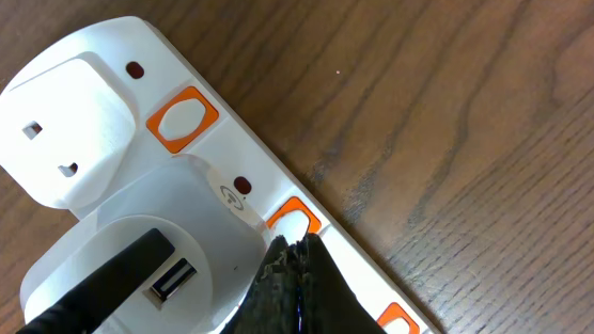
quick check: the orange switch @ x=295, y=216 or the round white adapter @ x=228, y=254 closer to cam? The round white adapter, I think.
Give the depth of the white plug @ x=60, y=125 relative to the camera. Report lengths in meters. The depth is 0.116 m.
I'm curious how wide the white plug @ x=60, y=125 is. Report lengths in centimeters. Roughly 4.5 cm.
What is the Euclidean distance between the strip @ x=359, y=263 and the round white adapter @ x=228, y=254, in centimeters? Approximately 5.8 cm.
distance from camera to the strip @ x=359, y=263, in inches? Depth: 5.0 in.
